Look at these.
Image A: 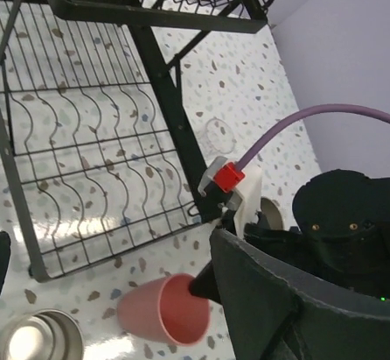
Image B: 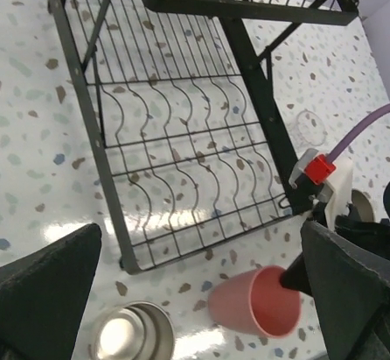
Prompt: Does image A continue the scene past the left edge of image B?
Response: No

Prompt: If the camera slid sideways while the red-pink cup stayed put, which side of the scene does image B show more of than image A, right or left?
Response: Left

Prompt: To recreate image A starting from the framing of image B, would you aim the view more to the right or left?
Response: Right

